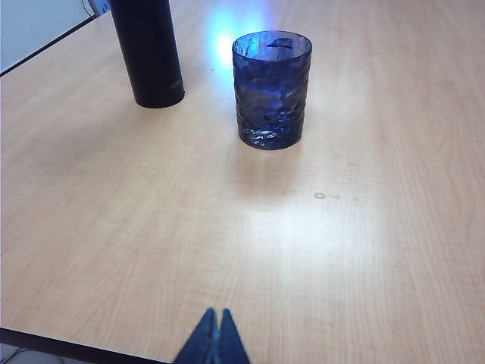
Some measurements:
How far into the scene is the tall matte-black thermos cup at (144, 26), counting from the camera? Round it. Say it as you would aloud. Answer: thirty-eight centimetres
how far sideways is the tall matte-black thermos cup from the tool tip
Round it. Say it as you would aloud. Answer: left: eleven centimetres
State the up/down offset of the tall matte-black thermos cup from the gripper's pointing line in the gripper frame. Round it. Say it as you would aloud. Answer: up: three centimetres
